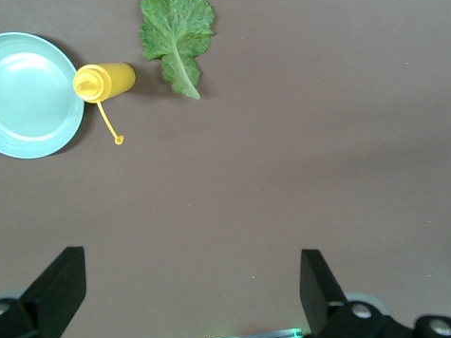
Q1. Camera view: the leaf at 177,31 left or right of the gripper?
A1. Confirmed: left.

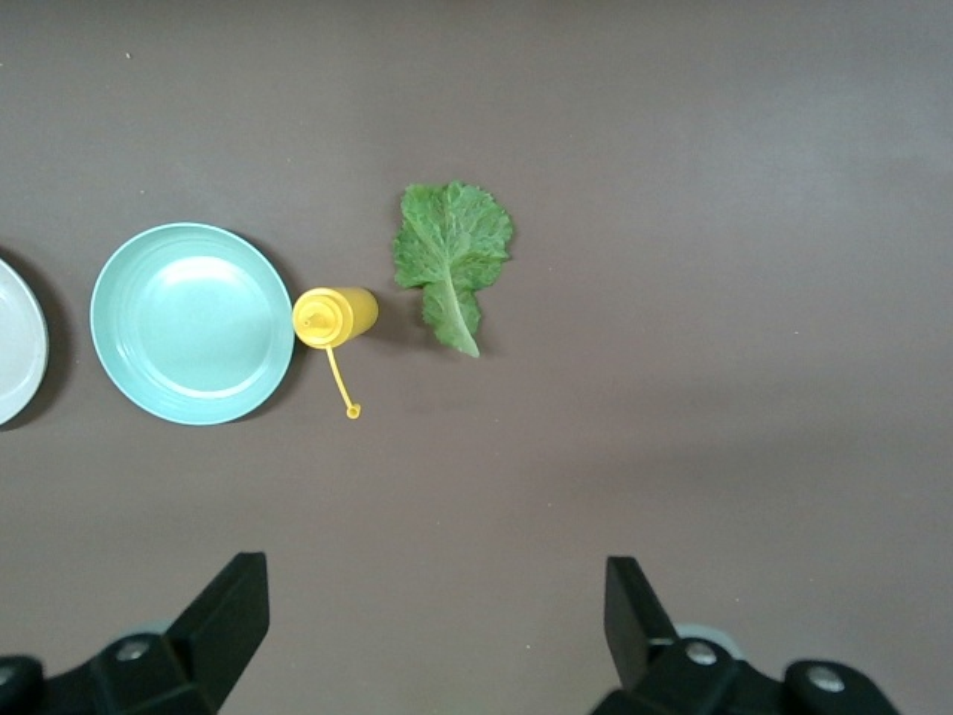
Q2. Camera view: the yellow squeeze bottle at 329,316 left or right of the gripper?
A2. Confirmed: left.

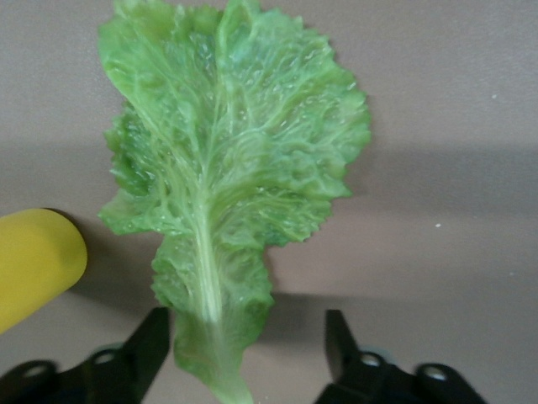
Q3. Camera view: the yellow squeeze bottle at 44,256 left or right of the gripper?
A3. Confirmed: left.

